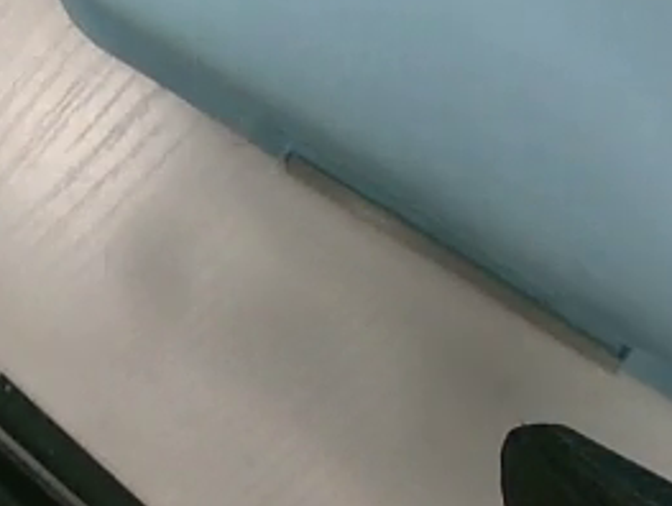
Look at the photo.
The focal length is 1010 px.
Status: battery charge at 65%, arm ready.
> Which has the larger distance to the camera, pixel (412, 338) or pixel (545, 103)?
Pixel (412, 338)
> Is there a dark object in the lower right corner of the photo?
Yes, there is.
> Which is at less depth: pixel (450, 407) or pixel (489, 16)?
Pixel (489, 16)
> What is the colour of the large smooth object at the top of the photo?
The large smooth object is light blue.
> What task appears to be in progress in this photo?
The gripper appears to be positioned near an object on a surface, although the exact task is not clear.
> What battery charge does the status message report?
65%
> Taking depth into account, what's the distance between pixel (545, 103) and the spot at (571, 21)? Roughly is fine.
10 mm
